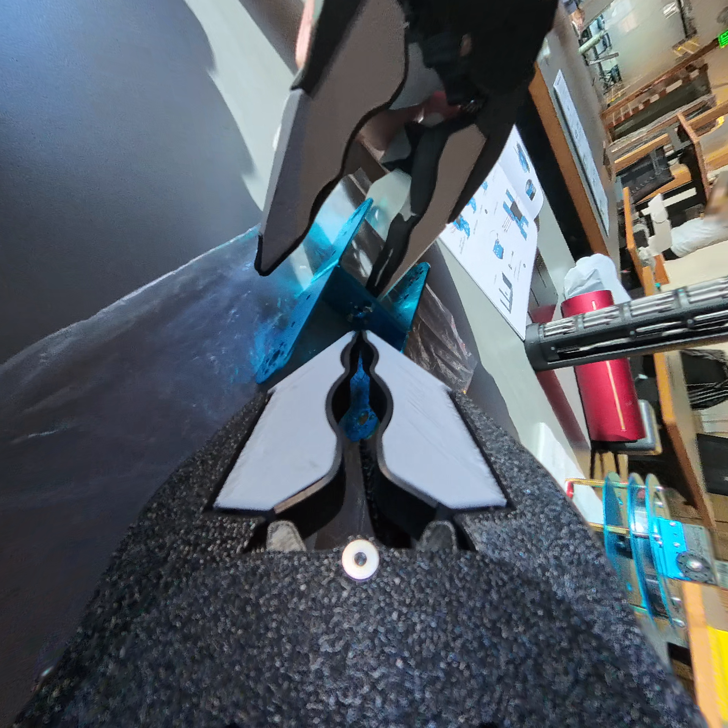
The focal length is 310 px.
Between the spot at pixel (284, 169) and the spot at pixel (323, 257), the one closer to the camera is the spot at pixel (284, 169).
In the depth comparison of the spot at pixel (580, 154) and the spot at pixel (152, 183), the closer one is the spot at pixel (152, 183).
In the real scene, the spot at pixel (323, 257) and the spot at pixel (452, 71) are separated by 0.096 metres, point to point.
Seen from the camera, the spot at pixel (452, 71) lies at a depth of 0.125 metres.
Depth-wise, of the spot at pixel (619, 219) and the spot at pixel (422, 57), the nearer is the spot at pixel (422, 57).
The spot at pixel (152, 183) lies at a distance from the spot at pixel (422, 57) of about 0.122 metres.
